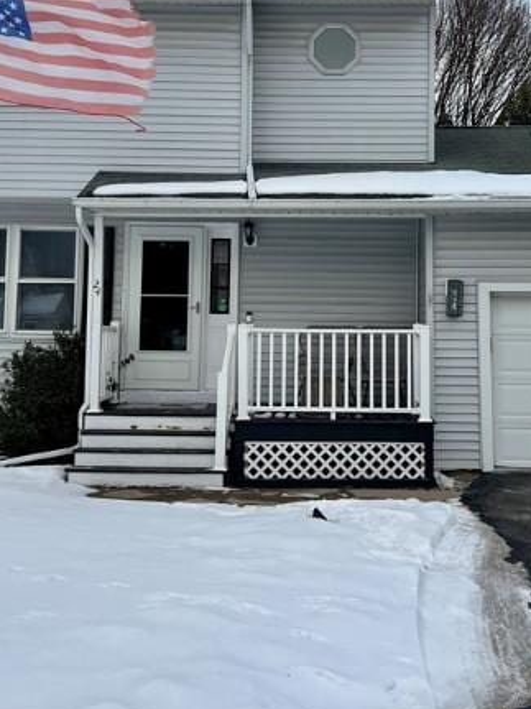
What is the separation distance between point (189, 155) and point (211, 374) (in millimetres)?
2673

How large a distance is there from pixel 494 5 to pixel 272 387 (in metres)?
17.6

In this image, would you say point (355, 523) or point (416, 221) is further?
point (416, 221)

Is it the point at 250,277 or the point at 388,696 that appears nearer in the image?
the point at 388,696

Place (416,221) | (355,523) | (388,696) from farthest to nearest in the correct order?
(416,221) > (355,523) > (388,696)

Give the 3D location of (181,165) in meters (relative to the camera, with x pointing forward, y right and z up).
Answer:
(9.69, -1.02, 2.31)

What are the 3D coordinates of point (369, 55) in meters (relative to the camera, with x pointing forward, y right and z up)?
(9.71, 1.30, 3.76)

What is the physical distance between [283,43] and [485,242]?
3.59 metres

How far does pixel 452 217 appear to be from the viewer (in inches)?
351

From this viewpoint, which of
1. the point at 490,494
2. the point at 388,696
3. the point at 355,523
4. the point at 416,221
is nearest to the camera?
the point at 388,696

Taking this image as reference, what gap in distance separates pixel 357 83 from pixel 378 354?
134 inches

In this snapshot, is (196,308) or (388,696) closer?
(388,696)

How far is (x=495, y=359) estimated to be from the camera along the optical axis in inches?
357

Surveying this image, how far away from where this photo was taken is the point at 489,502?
7662 millimetres

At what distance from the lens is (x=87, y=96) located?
4.76 metres

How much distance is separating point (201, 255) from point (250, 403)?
1951 mm

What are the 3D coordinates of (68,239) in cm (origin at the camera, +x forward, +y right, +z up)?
(1009, -245, 145)

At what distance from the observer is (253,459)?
27.7 feet

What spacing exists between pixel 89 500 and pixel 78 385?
2205 millimetres

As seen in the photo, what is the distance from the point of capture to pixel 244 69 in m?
9.58

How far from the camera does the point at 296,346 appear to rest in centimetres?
836

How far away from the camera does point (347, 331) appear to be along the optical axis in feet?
27.3

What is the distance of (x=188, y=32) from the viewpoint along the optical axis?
961 centimetres
